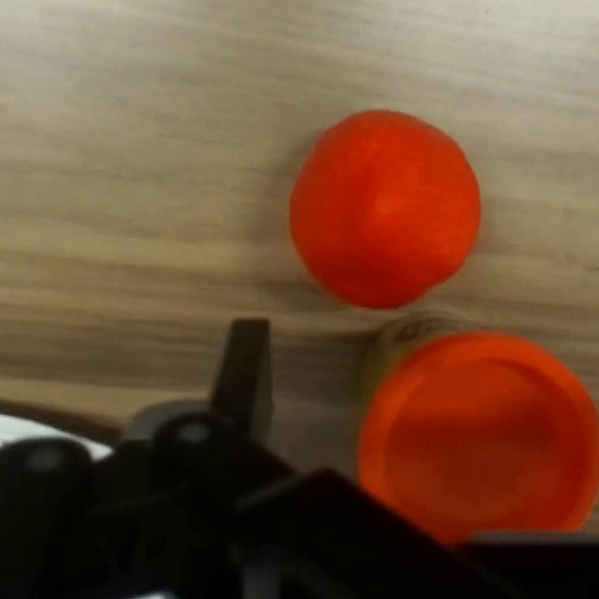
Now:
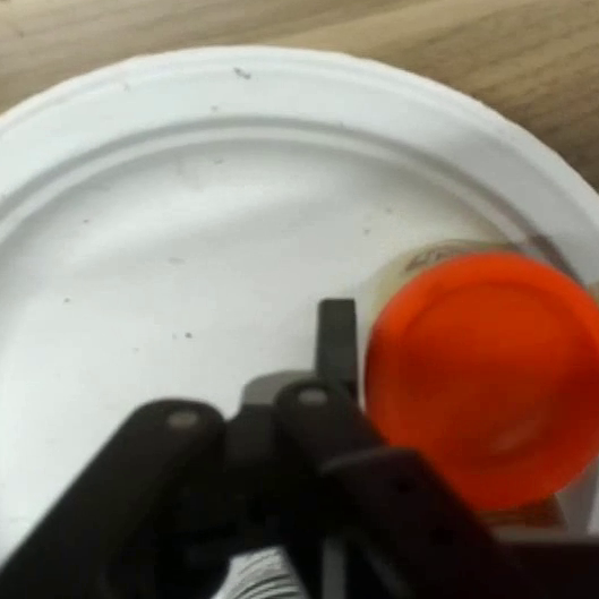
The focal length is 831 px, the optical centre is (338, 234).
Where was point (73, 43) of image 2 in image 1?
out of view
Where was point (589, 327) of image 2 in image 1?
moved
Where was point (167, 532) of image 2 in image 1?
on the gripper
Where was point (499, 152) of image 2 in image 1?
hidden
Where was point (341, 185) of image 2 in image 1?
hidden
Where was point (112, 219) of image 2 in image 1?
out of view
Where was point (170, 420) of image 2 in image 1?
on the gripper
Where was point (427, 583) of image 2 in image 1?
on the gripper
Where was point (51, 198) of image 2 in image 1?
out of view
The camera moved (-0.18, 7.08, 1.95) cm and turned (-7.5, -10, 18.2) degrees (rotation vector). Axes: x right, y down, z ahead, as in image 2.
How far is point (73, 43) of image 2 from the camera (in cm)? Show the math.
In image 1: out of view, so can't triangulate
Depth ≈ 20.5 cm
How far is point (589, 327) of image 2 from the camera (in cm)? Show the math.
In image 1: it moved, so can't triangulate
Depth ≈ 16.5 cm
